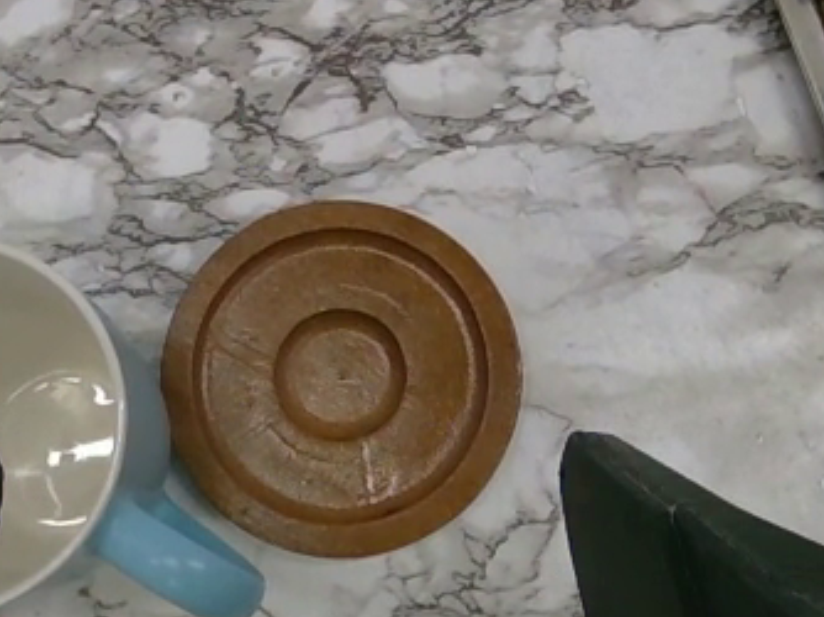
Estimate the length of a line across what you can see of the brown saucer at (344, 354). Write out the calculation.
True span ≈ 10.7 cm
Opposite edges: (341, 203), (341, 556)
Apparent span = 556 - 203 = 353 px
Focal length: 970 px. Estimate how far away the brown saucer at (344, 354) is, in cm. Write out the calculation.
Depth = focal length * true span / apparent span = 970 * 10.7 / 353 = 29.4 cm
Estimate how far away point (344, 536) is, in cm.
28.7
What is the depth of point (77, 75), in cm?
32.7
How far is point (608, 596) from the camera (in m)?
0.128
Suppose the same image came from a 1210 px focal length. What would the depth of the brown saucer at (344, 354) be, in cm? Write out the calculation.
Depth = focal length * true span / apparent span = 1210 * 10.7 / 353 = 36.7 cm
